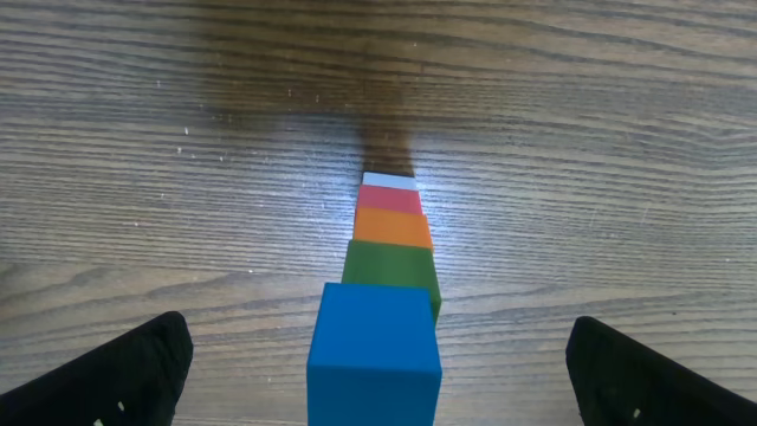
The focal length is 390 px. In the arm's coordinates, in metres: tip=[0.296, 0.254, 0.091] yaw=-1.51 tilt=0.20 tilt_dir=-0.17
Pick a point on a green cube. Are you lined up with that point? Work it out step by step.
Green cube: pixel (380, 264)
Spot straight below the gripper: (380, 331)
Gap right in the picture ≈ -0.001 m
Gap up in the picture ≈ 0.003 m
Picture right, in the arm's axes = (cos(yaw), sin(yaw)) = (cos(-1.51), sin(-1.51)) = (0.061, -0.998)
Picture up, in the arm's axes = (-sin(yaw), cos(yaw)) = (0.998, 0.061)
Move = gap right × picture right + gap up × picture up = -0.001 × (0.061, -0.998) + 0.003 × (0.998, 0.061) = (0.003, 0.001) m
New position = tip + move = (0.296, 0.254) + (0.003, 0.001) = (0.299, 0.255) m
Distance to move = √(0.003² + 0.001²) = 0.003 m
Lined up (within 0.02 m)? 0.003 < 0.02, so yes
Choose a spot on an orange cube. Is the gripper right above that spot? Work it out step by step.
Orange cube: pixel (385, 226)
Spot straight below the gripper: (380, 331)
Gap right in the picture ≈ 0.000 m
Gap up in the picture ≈ 0.005 m
Picture right, in the arm's axes = (cos(yaw), sin(yaw)) = (cos(-1.51), sin(-1.51)) = (0.061, -0.998)
Picture up, in the arm's axes = (-sin(yaw), cos(yaw)) = (0.998, 0.061)
Move = gap right × picture right + gap up × picture up = 0.000 × (0.061, -0.998) + 0.005 × (0.998, 0.061) = (0.005, 0.000) m
New position = tip + move = (0.296, 0.254) + (0.005, 0.000) = (0.301, 0.254) m
Distance to move = √(0.005² + 0.000²) = 0.005 m
Lined up (within 0.02 m)? 0.005 < 0.02, so yes
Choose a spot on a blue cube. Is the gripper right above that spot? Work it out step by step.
Blue cube: pixel (374, 365)
Spot straight below the gripper: (380, 331)
Gap right in the picture ≈ -0.001 m
Gap up in the picture ≈ 0.002 m
Picture right, in the arm's axes = (cos(yaw), sin(yaw)) = (cos(-1.51), sin(-1.51)) = (0.061, -0.998)
Picture up, in the arm's axes = (-sin(yaw), cos(yaw)) = (0.998, 0.061)
Move = gap right × picture right + gap up × picture up = -0.001 × (0.061, -0.998) + 0.002 × (0.998, 0.061) = (0.002, 0.001) m
New position = tip + move = (0.296, 0.254) + (0.002, 0.001) = (0.298, 0.255) m
Distance to move = √(0.002² + 0.001²) = 0.002 m
Lined up (within 0.02 m)? 0.002 < 0.02, so yes
